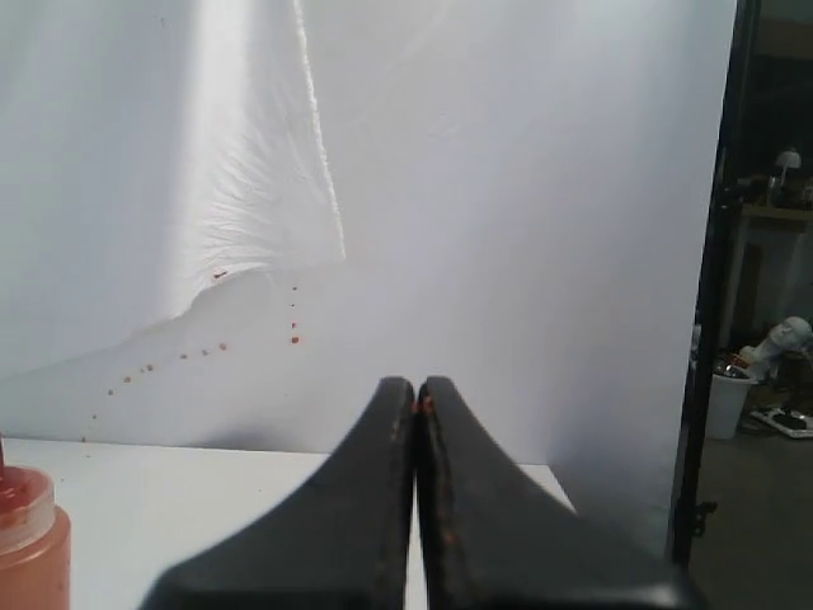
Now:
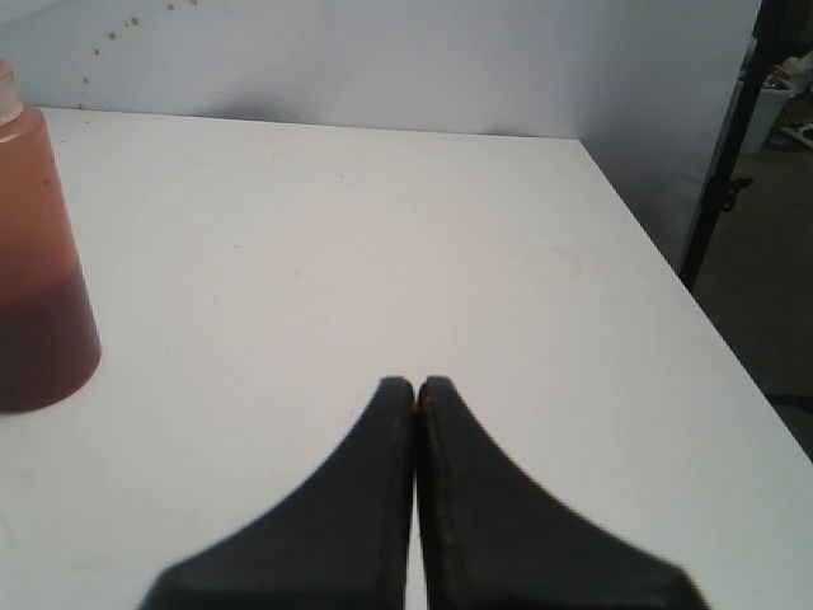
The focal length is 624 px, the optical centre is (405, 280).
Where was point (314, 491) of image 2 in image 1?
on the gripper
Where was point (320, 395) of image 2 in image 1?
out of view
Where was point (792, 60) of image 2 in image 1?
[747, 349]
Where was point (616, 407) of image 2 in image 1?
out of view
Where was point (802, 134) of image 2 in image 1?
[771, 418]
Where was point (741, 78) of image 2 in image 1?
[686, 415]
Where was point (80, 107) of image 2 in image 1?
[85, 439]
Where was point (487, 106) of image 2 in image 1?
hidden
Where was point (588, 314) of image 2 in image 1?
out of view
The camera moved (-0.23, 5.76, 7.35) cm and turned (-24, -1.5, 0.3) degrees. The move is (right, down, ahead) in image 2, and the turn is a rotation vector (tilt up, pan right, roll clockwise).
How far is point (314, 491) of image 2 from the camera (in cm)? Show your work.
Match in image 1: it moves with the camera, so can't triangulate
Estimated depth ≈ 7.6 cm
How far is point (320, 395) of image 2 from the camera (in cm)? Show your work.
Match in image 1: out of view, so can't triangulate
Estimated depth ≈ 36.4 cm
